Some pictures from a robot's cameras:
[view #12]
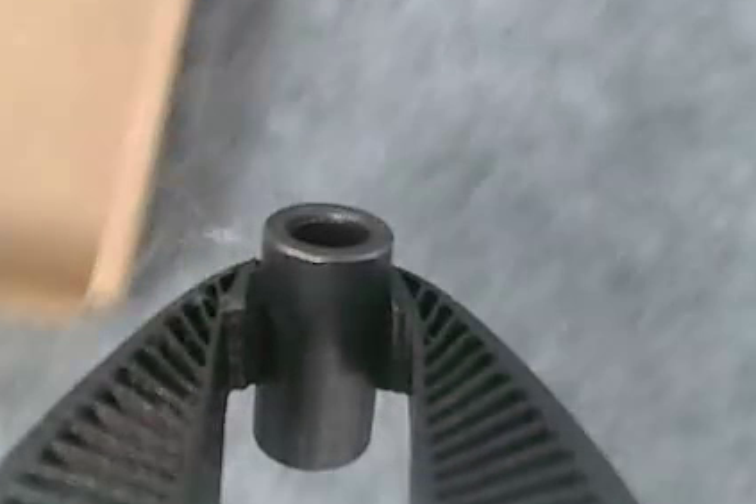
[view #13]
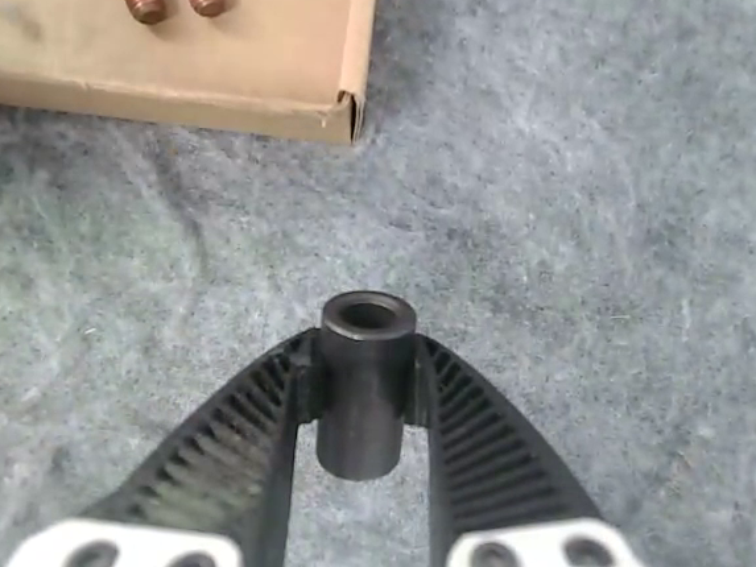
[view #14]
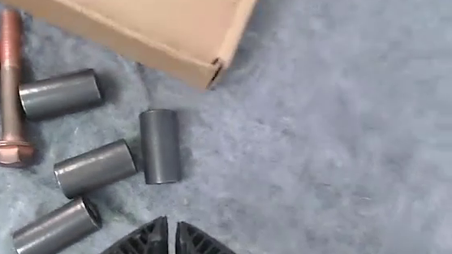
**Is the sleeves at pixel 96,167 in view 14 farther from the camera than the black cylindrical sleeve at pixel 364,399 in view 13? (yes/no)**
Yes

